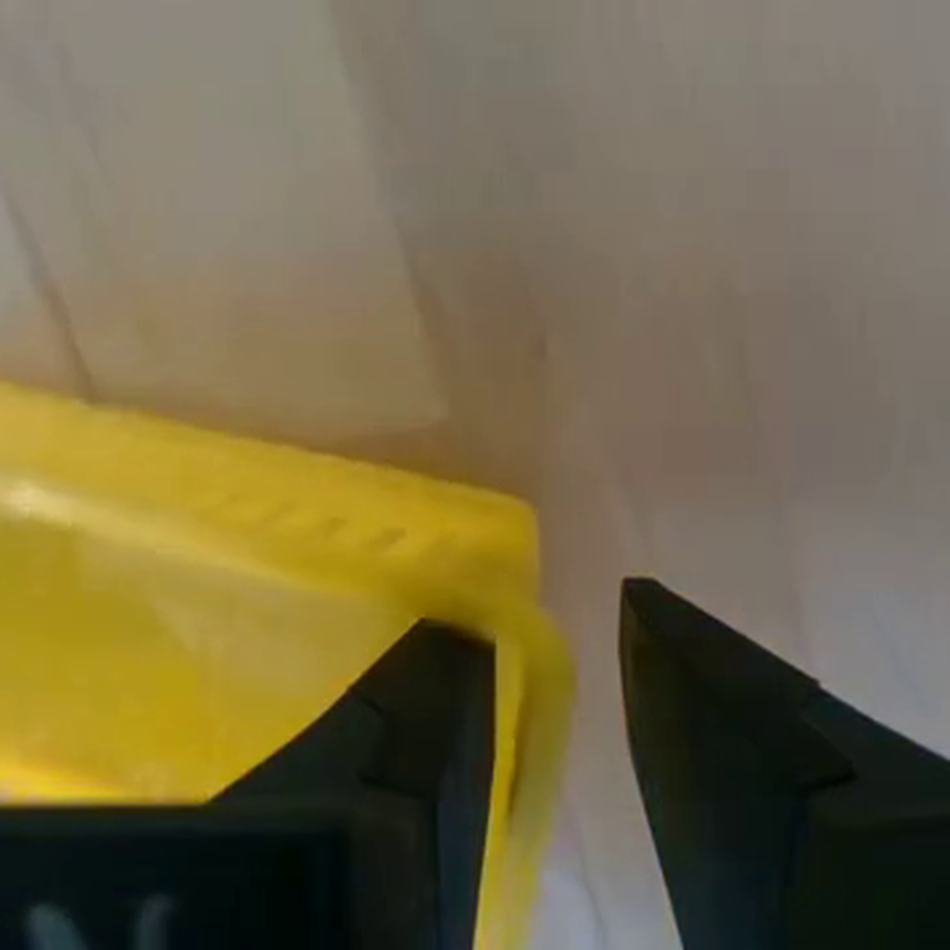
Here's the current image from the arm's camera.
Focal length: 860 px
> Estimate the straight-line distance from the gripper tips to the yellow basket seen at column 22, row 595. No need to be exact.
I'd put it at 110 millimetres.
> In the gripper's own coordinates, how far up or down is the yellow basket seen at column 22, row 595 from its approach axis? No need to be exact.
It's 21 millimetres down in the gripper's frame.
